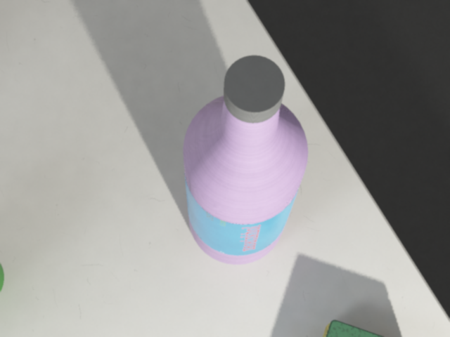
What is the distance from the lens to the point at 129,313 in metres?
0.736

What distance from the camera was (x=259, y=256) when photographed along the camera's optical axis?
73.6 centimetres

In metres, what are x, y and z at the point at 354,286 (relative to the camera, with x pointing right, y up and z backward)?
(0.101, -0.092, -0.744)

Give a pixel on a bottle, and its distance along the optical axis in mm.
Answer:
(243, 164), 534 mm

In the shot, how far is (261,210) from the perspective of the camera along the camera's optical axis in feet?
1.877

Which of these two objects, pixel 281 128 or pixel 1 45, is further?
pixel 1 45

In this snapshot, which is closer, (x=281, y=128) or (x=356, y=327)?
(x=281, y=128)

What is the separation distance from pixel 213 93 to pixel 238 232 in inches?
7.47

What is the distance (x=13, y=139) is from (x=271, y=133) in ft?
1.073

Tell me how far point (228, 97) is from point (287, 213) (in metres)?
0.201

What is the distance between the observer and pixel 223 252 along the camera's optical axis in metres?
0.705

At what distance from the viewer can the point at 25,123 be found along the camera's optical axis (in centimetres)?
77.6

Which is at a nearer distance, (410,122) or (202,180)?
(202,180)

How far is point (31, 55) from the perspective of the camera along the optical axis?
31.16 inches

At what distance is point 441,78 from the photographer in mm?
1778

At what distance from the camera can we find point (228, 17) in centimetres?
80.4

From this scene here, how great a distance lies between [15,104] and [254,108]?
14.44 inches

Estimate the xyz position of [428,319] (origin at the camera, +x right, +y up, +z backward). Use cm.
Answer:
(15.8, -11.7, -73.8)
